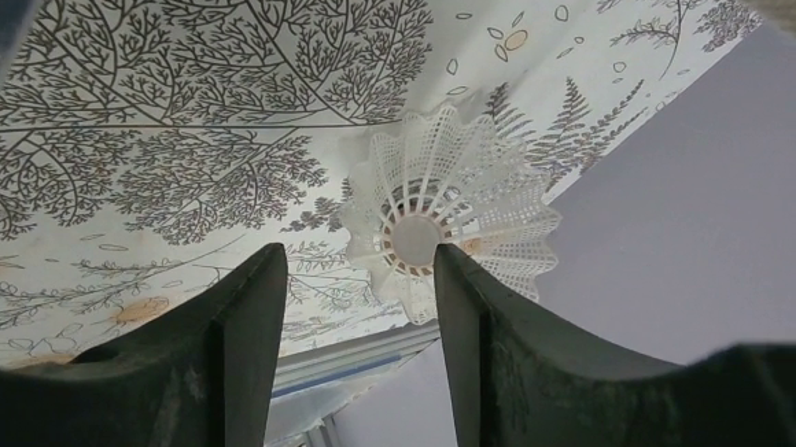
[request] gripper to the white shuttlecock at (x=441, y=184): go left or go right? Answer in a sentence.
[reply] The white shuttlecock at (x=441, y=184) is positioned to the gripper's right.
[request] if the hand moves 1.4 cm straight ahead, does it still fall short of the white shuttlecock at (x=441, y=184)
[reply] yes
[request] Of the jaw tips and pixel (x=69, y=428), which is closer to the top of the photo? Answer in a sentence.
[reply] The jaw tips are closer to the top edge than pixel (x=69, y=428).
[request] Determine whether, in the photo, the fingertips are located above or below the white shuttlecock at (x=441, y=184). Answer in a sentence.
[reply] The fingertips appear below the white shuttlecock at (x=441, y=184) in the photo.
